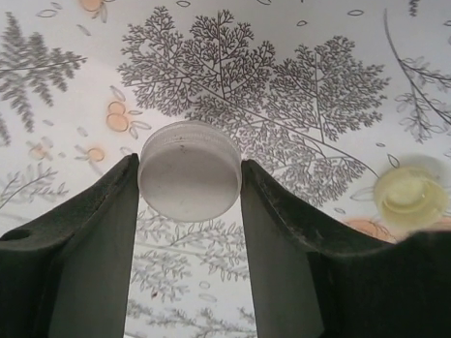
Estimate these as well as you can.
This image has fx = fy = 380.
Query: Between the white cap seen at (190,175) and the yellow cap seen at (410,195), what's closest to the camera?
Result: The white cap.
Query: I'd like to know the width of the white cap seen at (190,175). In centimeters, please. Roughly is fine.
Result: 4 centimeters.
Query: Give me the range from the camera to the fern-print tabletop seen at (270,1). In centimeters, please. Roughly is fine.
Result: 16 centimeters.
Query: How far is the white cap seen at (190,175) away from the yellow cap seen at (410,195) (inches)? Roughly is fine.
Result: 4 inches.
